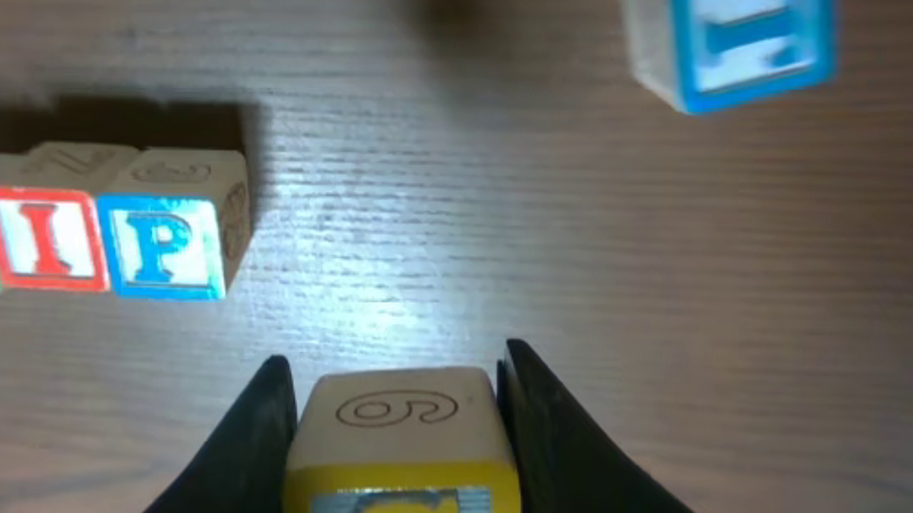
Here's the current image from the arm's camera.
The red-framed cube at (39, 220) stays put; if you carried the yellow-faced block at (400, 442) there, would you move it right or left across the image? left
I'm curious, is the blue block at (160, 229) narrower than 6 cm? yes
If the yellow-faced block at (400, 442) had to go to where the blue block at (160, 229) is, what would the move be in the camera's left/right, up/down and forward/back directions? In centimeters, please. 5.7 to the left, then 2.2 up, then 6.9 forward
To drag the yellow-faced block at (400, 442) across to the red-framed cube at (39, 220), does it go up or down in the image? up
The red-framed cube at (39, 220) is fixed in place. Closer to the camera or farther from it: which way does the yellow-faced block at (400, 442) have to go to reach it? farther
